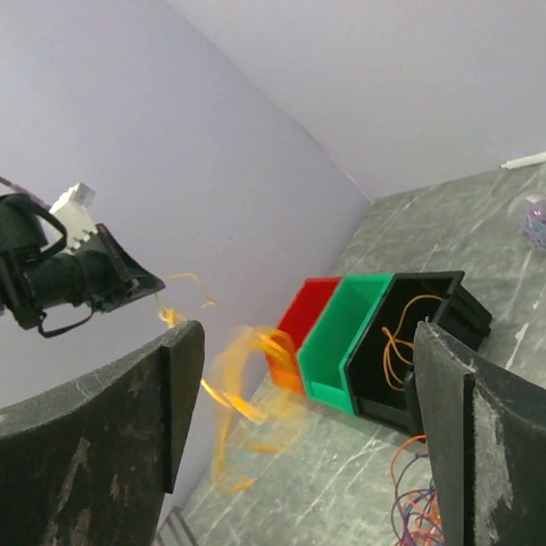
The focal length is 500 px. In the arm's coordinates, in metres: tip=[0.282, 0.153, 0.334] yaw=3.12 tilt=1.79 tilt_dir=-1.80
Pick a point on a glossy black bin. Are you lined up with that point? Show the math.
Glossy black bin: at (383, 404)
Spot straight below the gripper: right of the image
Gap right in the image ≈ -0.179 m
Gap up in the image ≈ 0.272 m
Image right, in the arm's axes = (cos(yaw), sin(yaw)) = (cos(3.12), sin(3.12)) = (-1.000, 0.022)
Image up, in the arm's axes = (-sin(yaw), cos(yaw)) = (-0.022, -1.000)
Move = gap right * image right + gap up * image up = -0.179 * (-1.000, 0.022) + 0.272 * (-0.022, -1.000) = (0.173, -0.276) m
Target = tip + move = (0.282, 0.153) + (0.173, -0.276) = (0.455, -0.123) m
Distance to move = sqrt(0.173^2 + (-0.276)^2) = 0.326 m
Lined up (within 0.02 m)? 0.326 >= 0.02, so no
